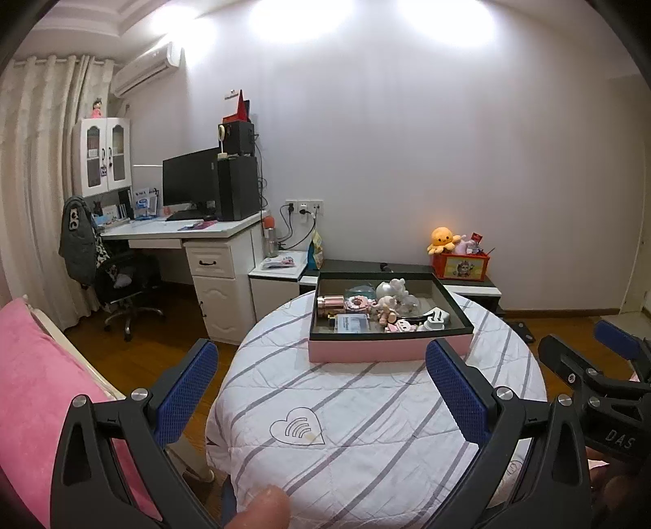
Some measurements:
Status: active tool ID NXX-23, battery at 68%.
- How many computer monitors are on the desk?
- One monitor
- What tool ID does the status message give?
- The tool ID is NXX-23.
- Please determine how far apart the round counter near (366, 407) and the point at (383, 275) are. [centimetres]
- Approximately 33.8 cm.
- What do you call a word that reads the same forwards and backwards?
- A palindrome
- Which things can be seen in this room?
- There is a desk with a monitor and speakers, an office chair, an air conditioner, curtains, a cloth-covered table, a box of small items and some plush toys.
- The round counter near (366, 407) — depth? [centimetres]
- Approximately 29.7 cm.
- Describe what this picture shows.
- A wide-angle view of a room shows black grippers reaching toward a table with an open box of small items, with a computer desk against the wall behind it.
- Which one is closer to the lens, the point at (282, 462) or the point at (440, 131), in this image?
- The point at (282, 462).
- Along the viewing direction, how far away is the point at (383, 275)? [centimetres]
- Approximately 57.5 cm.
